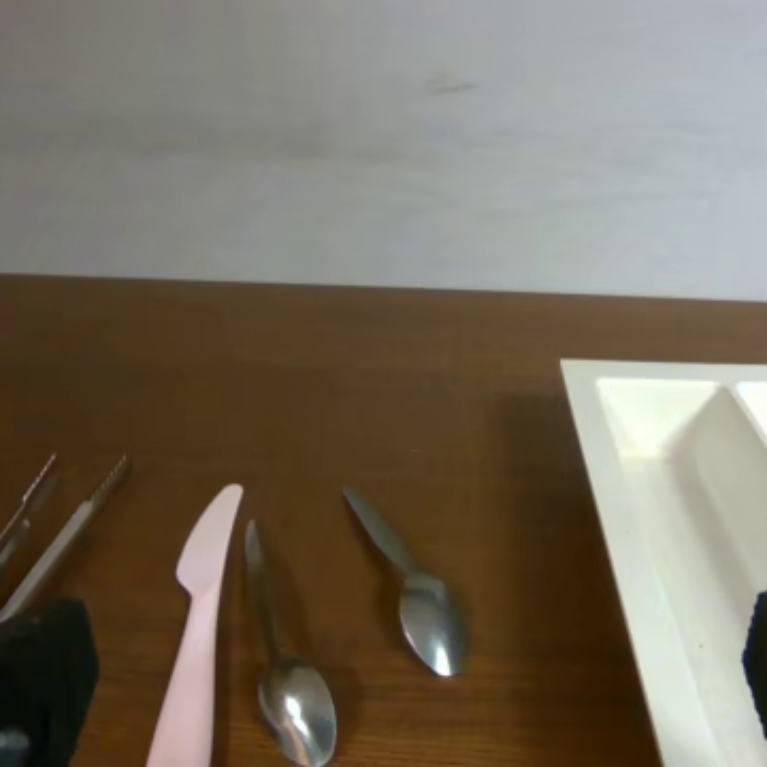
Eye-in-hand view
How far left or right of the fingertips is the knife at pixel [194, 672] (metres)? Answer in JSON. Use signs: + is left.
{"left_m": 0.094}
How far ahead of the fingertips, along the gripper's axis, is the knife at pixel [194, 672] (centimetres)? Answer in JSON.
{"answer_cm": 12.9}
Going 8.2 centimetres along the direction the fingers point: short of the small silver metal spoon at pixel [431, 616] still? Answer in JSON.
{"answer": true}
